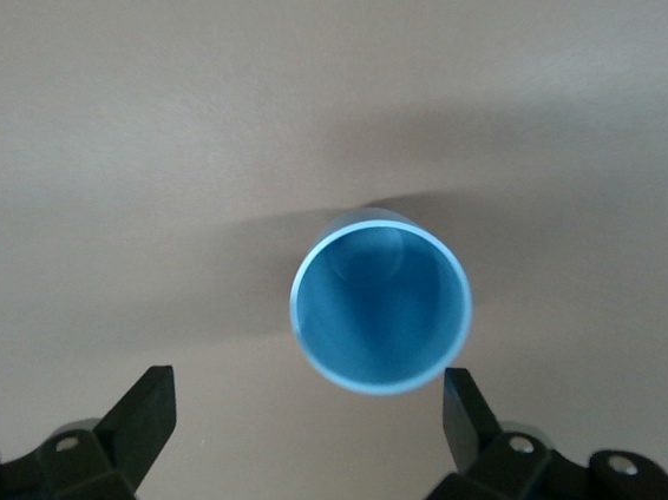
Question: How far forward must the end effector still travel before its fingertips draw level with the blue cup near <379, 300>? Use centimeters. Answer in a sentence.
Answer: Only counting the approach direction, the blue cup near <379, 300> is forward of the fingertip plane by 11.3 cm.

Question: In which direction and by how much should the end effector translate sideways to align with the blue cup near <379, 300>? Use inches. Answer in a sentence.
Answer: Measured sideways from the fingers, the position of the blue cup near <379, 300> is 1.4 in to the right.

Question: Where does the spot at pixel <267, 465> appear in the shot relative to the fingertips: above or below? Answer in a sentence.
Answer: In the shot, the spot at pixel <267, 465> is below the fingertips.

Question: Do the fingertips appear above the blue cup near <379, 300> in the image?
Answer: No.

